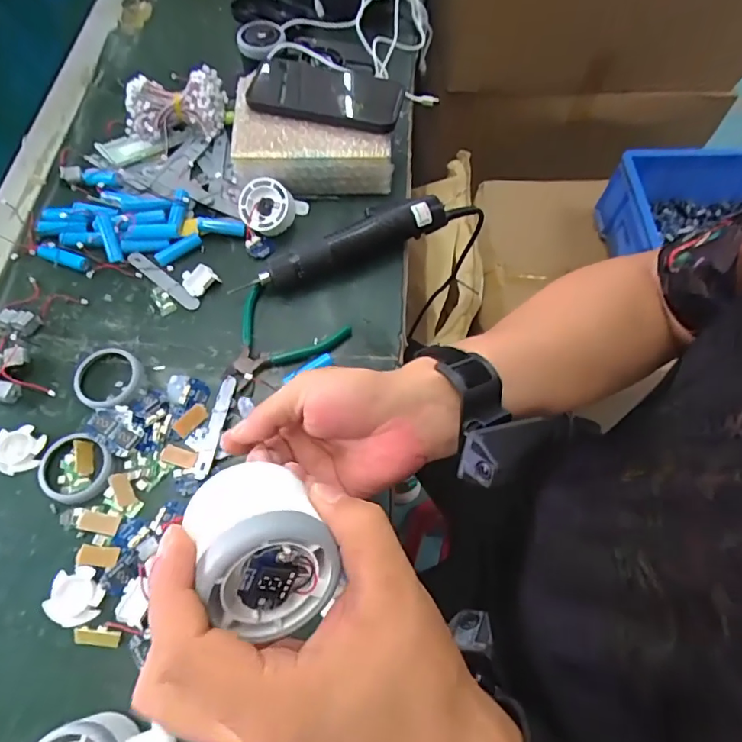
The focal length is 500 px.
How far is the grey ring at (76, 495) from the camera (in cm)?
42.5
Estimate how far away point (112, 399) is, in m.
0.454
